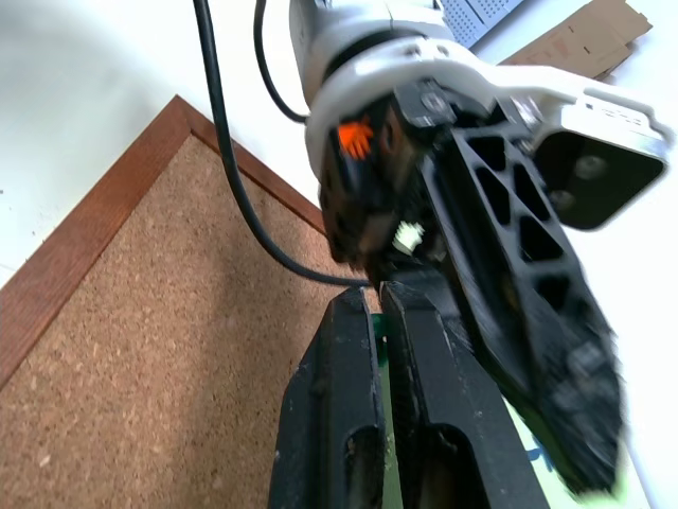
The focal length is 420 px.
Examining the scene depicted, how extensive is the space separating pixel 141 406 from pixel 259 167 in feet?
0.495

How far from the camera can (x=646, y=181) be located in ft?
0.385

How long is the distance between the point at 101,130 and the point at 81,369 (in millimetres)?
106

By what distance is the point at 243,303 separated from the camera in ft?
0.633

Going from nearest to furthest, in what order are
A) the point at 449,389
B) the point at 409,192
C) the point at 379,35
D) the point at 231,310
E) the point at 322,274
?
the point at 449,389 → the point at 409,192 → the point at 379,35 → the point at 231,310 → the point at 322,274

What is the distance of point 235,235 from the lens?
21.0 centimetres

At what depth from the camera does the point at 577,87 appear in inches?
4.81

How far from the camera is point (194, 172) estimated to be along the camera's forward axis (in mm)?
210

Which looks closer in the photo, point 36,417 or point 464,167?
point 464,167

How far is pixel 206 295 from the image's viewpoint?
180mm

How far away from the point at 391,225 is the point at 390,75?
40mm

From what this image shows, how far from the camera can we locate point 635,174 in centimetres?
11.7

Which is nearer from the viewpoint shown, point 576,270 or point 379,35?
point 576,270

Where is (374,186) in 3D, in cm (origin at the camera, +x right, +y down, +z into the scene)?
(1.1, -1.8, 11.0)

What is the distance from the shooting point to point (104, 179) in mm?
169

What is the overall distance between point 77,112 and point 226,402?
138 mm

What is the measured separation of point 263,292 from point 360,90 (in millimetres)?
118

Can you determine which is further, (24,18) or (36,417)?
(24,18)

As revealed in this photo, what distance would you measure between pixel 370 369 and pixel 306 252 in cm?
18.2

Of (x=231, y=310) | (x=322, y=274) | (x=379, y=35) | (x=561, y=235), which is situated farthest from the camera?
(x=322, y=274)

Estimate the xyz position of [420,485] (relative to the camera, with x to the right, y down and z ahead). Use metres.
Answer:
(0.013, 0.036, 0.065)

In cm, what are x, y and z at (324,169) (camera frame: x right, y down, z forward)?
(-0.3, -2.6, 12.7)

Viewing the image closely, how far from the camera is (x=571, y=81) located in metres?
0.123
